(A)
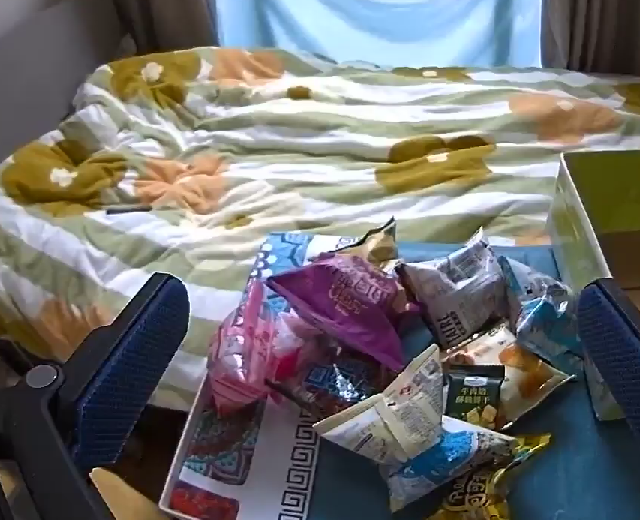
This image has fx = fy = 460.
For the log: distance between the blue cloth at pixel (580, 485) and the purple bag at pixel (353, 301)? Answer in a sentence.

The real-world distance between the blue cloth at pixel (580, 485) and the purple bag at pixel (353, 301) is approximately 283 mm.

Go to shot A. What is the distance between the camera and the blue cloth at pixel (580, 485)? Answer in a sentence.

In camera coordinates, the blue cloth at pixel (580, 485) has a depth of 347 mm.

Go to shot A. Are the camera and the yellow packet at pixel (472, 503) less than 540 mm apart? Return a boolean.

true

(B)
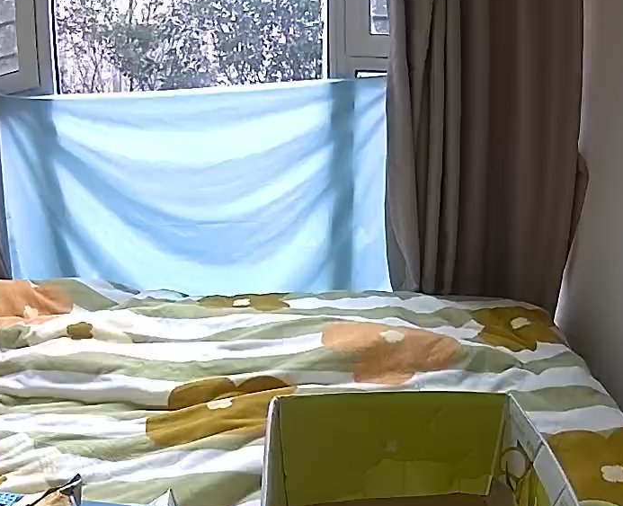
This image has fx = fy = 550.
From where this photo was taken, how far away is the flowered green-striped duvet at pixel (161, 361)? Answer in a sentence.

The camera is separated from the flowered green-striped duvet at pixel (161, 361) by 1071 mm.

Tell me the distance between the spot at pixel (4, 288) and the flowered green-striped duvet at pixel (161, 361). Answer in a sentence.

A straight line from the spot at pixel (4, 288) to the flowered green-striped duvet at pixel (161, 361) would be 578 mm long.

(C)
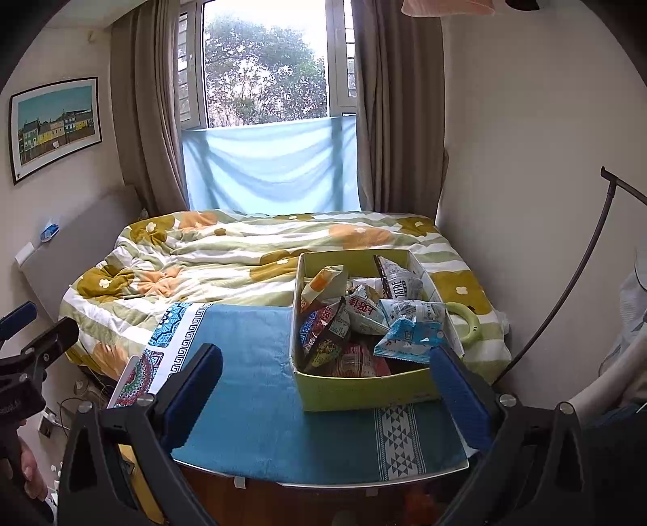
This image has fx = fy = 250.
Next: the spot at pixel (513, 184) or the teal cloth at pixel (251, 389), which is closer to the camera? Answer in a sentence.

Of the spot at pixel (513, 184) and the teal cloth at pixel (251, 389), the shallower in depth is the teal cloth at pixel (251, 389).

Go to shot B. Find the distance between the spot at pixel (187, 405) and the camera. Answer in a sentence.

The camera's distance to the spot at pixel (187, 405) comes out to 983 mm.

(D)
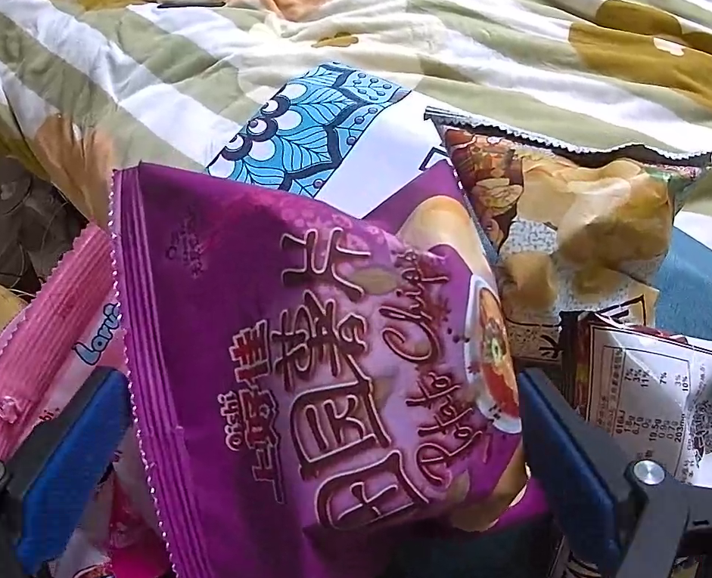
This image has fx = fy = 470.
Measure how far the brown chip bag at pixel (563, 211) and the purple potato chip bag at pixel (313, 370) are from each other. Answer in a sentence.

Going straight from the brown chip bag at pixel (563, 211) to the purple potato chip bag at pixel (313, 370) covers 78 mm.

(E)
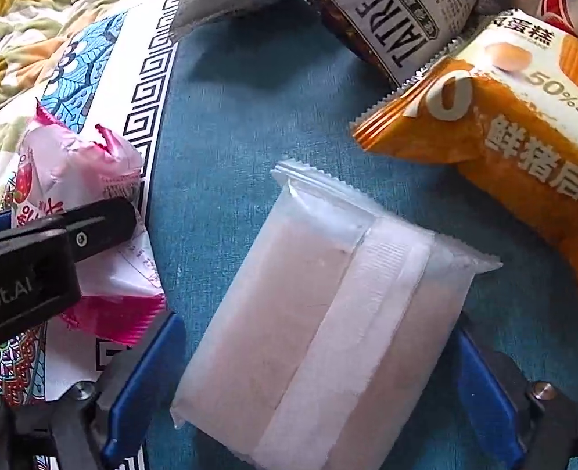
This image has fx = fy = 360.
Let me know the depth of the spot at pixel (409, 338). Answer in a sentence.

The spot at pixel (409, 338) is at a depth of 88 mm.

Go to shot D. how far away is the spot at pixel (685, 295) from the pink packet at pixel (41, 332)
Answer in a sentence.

From the pink packet at pixel (41, 332) to the spot at pixel (685, 295) it is 238 mm.

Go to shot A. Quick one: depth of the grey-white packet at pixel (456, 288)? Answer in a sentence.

The grey-white packet at pixel (456, 288) sits 465 mm from the camera.

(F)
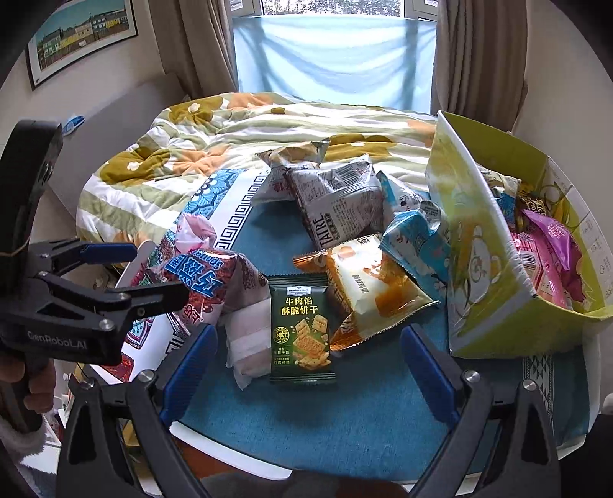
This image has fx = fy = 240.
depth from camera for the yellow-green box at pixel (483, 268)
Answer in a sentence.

From the lens, the yellow-green box at pixel (483, 268) is about 140 mm away.

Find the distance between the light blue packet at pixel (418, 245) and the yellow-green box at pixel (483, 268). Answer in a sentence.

From the light blue packet at pixel (418, 245) to the yellow-green box at pixel (483, 268) it is 61 mm.

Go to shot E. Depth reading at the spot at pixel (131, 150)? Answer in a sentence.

In camera coordinates, the spot at pixel (131, 150) has a depth of 137 mm.

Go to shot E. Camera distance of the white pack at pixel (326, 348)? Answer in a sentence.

In camera coordinates, the white pack at pixel (326, 348) has a depth of 91 mm.

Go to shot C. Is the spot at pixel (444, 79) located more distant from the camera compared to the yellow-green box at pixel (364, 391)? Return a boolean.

true

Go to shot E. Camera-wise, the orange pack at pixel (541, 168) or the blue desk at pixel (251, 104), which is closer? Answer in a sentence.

In the comparison between the orange pack at pixel (541, 168) and the blue desk at pixel (251, 104), the closer to the camera is the orange pack.

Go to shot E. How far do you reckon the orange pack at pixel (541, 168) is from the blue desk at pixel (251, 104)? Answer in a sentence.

The Euclidean distance from the orange pack at pixel (541, 168) to the blue desk at pixel (251, 104) measures 126 mm.

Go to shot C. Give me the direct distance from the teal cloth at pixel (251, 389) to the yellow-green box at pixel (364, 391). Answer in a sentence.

The vector from the teal cloth at pixel (251, 389) to the yellow-green box at pixel (364, 391) has a length of 200 mm.

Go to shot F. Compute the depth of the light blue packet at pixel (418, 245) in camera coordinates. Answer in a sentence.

The depth of the light blue packet at pixel (418, 245) is 184 mm.

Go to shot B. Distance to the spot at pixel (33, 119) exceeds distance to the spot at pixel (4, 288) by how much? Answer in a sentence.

The spot at pixel (33, 119) sits deeper in the scene than the spot at pixel (4, 288), by 210 mm.

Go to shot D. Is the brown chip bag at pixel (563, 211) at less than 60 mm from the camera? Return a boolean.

false

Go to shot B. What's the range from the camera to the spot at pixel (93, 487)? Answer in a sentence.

The depth of the spot at pixel (93, 487) is 744 mm.

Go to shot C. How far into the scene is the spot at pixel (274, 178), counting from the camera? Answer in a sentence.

The spot at pixel (274, 178) sits 1515 mm from the camera.

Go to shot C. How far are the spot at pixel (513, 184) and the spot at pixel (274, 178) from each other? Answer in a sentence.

The segment joining the spot at pixel (513, 184) and the spot at pixel (274, 178) has a length of 1361 mm.

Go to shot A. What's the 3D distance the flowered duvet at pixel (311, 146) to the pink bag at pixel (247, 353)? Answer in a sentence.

The Euclidean distance from the flowered duvet at pixel (311, 146) to the pink bag at pixel (247, 353) measures 783 mm.

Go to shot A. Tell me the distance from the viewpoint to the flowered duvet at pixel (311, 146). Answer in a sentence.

The depth at the flowered duvet at pixel (311, 146) is 1114 mm.

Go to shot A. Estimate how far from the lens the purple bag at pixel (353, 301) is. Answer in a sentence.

The distance between the lens and the purple bag at pixel (353, 301) is 420 mm.

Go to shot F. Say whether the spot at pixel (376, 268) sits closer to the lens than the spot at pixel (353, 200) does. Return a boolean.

true

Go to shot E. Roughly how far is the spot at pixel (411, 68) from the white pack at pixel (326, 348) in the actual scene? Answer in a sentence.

Taking depth into account, the spot at pixel (411, 68) and the white pack at pixel (326, 348) are 109 mm apart.

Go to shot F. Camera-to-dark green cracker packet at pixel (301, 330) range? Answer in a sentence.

In camera coordinates, the dark green cracker packet at pixel (301, 330) has a depth of 170 mm.

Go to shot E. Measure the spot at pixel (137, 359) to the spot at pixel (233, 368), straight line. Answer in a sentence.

From the spot at pixel (137, 359) to the spot at pixel (233, 368) it is 27 mm.

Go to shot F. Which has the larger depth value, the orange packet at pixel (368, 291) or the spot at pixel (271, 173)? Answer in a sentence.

In terms of distance to the camera, between the orange packet at pixel (368, 291) and the spot at pixel (271, 173) the larger belongs to the spot at pixel (271, 173).

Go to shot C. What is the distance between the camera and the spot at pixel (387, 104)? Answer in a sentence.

Looking through the camera, the spot at pixel (387, 104) is about 1096 mm away.

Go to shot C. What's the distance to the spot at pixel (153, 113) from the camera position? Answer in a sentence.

The depth at the spot at pixel (153, 113) is 1005 mm.

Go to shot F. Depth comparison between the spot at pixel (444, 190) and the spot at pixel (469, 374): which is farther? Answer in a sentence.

Measured from the camera, the farther of the spot at pixel (444, 190) and the spot at pixel (469, 374) is the spot at pixel (444, 190).

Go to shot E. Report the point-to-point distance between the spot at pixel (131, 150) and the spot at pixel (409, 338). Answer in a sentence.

The spot at pixel (409, 338) lies at a distance from the spot at pixel (131, 150) of about 127 mm.

